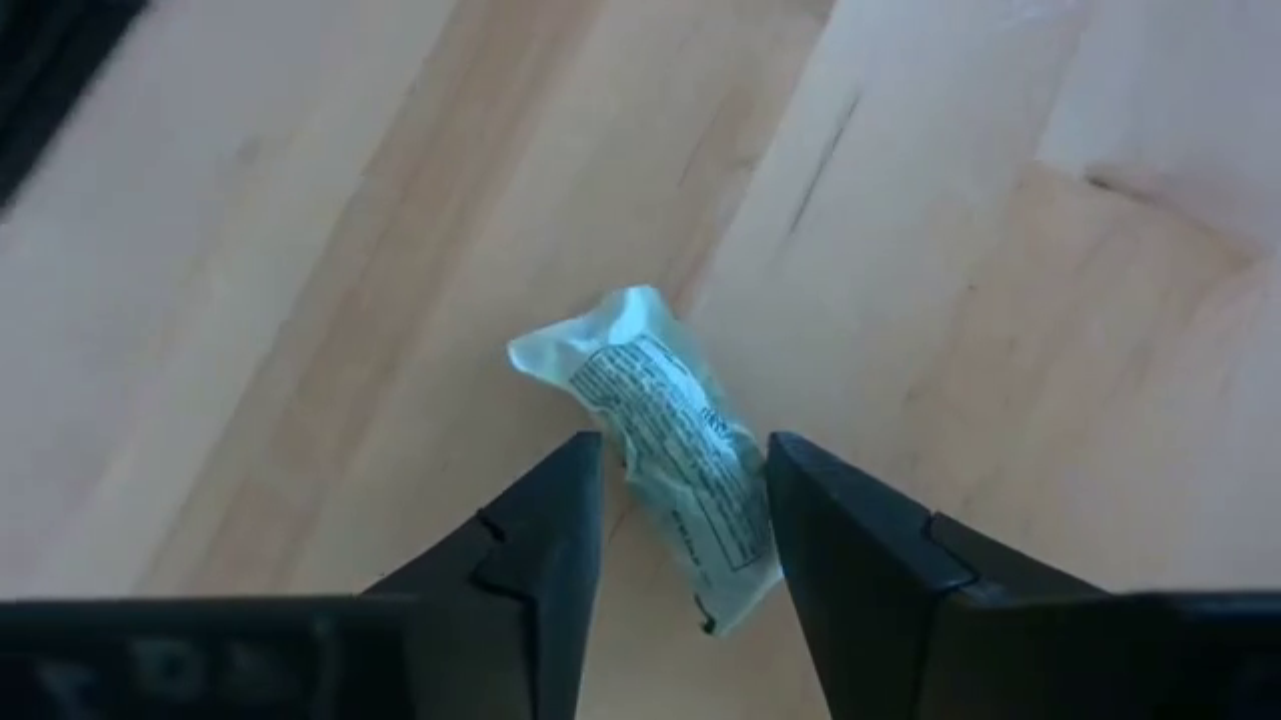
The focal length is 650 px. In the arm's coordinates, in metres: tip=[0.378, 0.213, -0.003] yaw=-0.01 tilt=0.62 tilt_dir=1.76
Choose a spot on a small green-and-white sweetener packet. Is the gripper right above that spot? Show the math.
Small green-and-white sweetener packet: pixel (615, 357)
Where the gripper would land: (700, 469)
Gap right in the picture ≈ -0.012 m
Gap up in the picture ≈ 0.017 m
Picture right, in the arm's axes = (cos(yaw), sin(yaw)) = (cos(-0.01), sin(-0.01)) = (1.000, -0.010)
Picture up, in the arm's axes = (-sin(yaw), cos(yaw)) = (0.010, 1.000)
Move = gap right × picture right + gap up × picture up = -0.012 × (1.000, -0.010) + 0.017 × (0.010, 1.000) = (-0.012, 0.017) m
New position = tip + move = (0.378, 0.213) + (-0.012, 0.017) = (0.366, 0.230) m
Distance to move = √((-0.012)² + 0.017²) = 0.021 m
Lined up (within 0.02 m)? 0.021 ≥ 0.02, so no
